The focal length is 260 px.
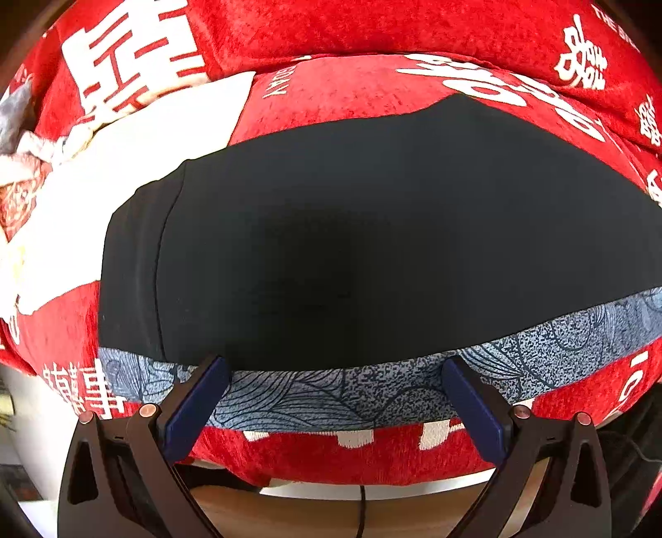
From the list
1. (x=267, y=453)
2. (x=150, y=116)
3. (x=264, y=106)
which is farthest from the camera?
(x=150, y=116)

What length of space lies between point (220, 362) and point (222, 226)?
0.260 ft

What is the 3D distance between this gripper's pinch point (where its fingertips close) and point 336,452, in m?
0.070

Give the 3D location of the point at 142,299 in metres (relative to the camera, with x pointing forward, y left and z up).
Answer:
(0.136, 0.127, -0.011)

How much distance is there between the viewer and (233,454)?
140mm

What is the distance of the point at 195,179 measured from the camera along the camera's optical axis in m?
0.155

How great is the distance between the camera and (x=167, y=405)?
67 mm

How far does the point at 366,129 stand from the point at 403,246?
0.090m

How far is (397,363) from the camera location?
0.113 metres

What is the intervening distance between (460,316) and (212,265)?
0.135m

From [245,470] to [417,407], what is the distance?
0.136m

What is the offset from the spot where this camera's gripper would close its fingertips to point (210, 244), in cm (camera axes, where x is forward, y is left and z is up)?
(0.7, 7.2, 5.7)

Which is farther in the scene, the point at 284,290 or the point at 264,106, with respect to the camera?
the point at 264,106

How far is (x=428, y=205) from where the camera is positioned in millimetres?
128

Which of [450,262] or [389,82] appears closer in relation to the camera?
[450,262]

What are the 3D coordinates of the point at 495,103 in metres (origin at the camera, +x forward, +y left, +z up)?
(0.192, -0.183, 0.202)

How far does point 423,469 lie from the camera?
127mm

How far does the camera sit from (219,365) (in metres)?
0.105

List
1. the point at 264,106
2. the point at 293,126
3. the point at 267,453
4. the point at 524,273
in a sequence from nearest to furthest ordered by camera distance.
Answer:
1. the point at 524,273
2. the point at 267,453
3. the point at 293,126
4. the point at 264,106

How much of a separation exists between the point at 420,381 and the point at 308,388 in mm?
55

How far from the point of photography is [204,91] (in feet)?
0.913

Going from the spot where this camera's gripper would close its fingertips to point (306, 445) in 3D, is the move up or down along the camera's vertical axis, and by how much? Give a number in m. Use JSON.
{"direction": "down", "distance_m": 0.066}

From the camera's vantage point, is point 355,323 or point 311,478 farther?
point 311,478

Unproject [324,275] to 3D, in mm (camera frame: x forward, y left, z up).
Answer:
(126, 4, 4)

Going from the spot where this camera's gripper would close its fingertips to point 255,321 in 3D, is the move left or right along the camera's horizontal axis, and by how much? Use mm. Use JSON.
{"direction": "left", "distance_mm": 39}

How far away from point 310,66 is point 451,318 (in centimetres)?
38.2

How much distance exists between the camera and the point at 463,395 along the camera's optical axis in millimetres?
80
